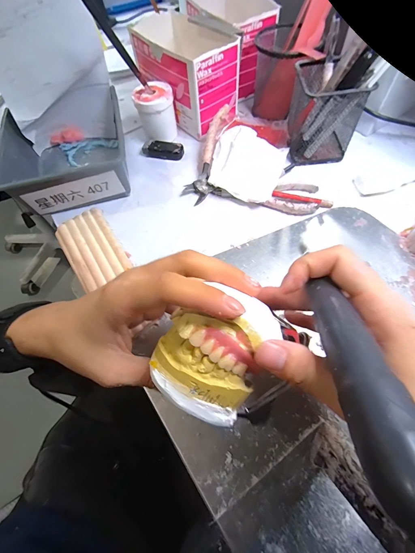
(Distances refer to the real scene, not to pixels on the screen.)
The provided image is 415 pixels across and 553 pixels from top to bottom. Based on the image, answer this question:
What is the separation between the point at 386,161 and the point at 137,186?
0.350 metres

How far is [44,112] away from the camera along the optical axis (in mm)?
370

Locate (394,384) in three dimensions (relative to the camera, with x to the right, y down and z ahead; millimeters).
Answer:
(75, 44, 108)

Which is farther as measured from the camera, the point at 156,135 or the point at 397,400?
the point at 156,135

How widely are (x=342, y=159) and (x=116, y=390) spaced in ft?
1.650

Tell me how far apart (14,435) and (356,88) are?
1444 millimetres

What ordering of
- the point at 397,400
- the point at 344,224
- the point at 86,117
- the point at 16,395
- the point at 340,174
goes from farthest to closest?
the point at 16,395, the point at 86,117, the point at 340,174, the point at 344,224, the point at 397,400

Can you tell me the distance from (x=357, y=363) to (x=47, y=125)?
19.23 inches

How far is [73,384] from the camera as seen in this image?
23.6 cm

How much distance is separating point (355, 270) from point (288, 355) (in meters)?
0.061

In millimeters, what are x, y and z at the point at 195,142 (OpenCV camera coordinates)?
(-19, -210, 419)

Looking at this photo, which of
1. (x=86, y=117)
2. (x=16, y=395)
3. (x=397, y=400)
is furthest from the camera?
(x=16, y=395)

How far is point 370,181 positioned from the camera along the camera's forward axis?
0.355 meters

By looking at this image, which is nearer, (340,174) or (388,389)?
(388,389)

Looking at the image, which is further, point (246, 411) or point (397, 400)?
point (246, 411)

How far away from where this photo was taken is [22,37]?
0.328 metres

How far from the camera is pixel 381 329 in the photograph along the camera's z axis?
0.450ft

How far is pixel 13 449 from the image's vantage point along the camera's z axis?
1.026 m

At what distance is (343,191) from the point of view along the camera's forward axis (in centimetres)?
35.2

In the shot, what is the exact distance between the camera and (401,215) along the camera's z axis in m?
0.326

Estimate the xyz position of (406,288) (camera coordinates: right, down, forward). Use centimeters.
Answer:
(20.8, 1.3, 28.0)

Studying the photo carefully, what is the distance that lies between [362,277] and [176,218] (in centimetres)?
25.0

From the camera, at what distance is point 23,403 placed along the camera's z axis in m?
1.084
